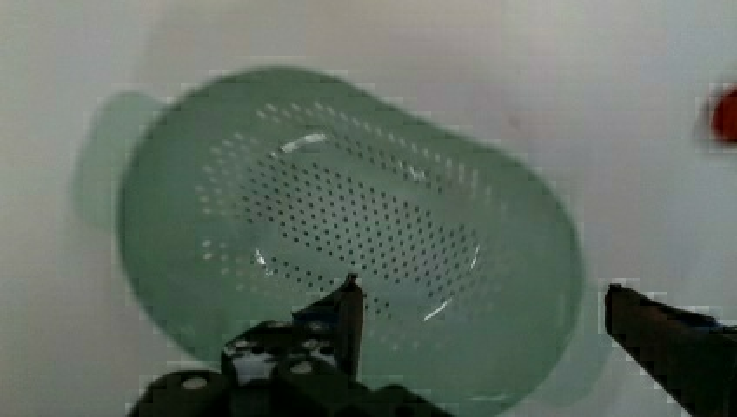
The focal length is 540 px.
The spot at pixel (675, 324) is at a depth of 14 cm.
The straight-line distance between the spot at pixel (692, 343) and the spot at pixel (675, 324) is 1 cm.
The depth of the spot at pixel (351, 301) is 14 cm.
